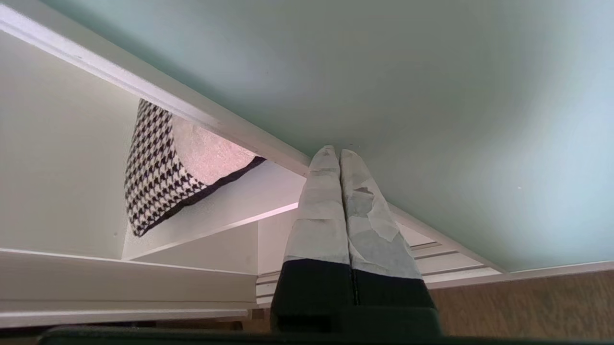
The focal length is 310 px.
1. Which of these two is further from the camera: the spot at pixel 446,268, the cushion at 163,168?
the spot at pixel 446,268
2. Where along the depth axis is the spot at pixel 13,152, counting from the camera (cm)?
It's 59.5 cm away.
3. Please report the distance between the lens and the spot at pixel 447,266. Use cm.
Close to 72.0 cm.
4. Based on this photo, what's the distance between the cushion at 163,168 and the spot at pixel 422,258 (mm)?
Best guess: 614 mm.
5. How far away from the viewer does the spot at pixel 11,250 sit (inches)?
I'd say 22.0 in.
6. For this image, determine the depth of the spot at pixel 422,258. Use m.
The spot at pixel 422,258 sits about 0.754 m away.
